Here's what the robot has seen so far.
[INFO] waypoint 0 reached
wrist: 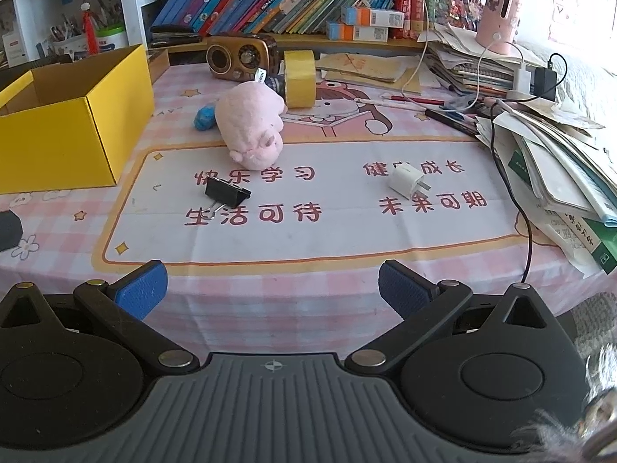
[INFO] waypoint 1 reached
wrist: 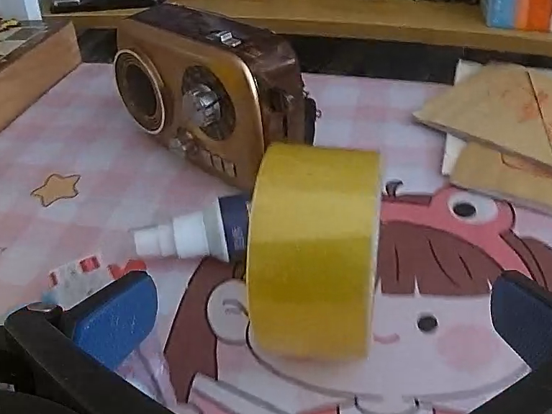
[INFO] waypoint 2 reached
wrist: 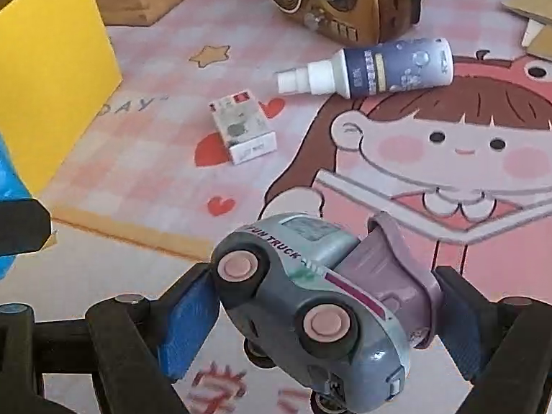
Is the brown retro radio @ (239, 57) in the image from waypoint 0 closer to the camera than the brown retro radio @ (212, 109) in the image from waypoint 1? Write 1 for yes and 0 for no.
0
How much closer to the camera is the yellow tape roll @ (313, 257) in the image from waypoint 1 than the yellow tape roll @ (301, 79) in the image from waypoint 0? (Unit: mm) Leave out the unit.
279
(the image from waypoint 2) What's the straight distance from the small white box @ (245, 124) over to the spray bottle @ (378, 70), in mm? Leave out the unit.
92
